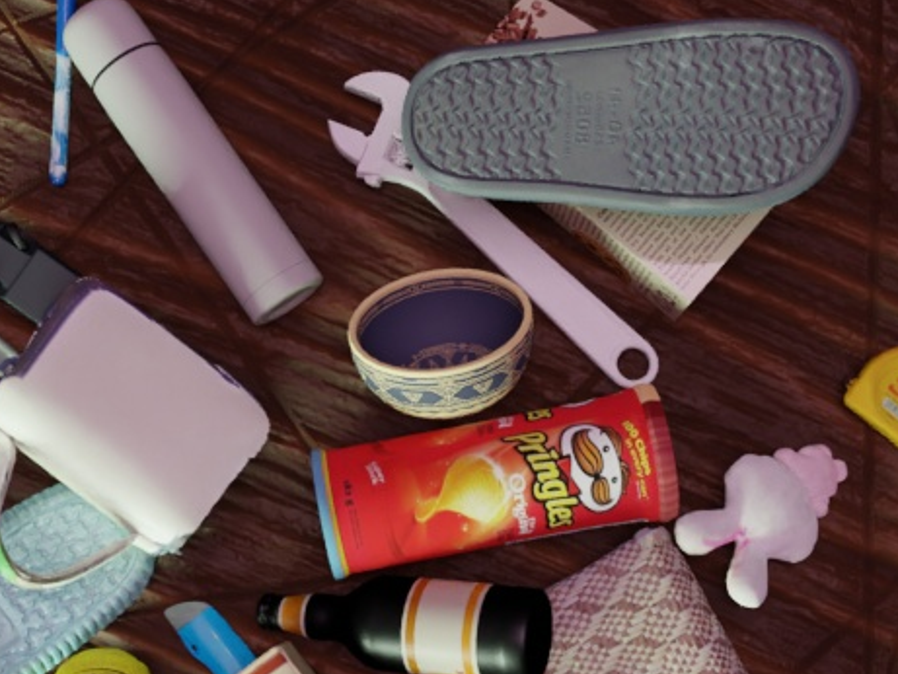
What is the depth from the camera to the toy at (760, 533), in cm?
112.5
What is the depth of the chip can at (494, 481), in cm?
109.8
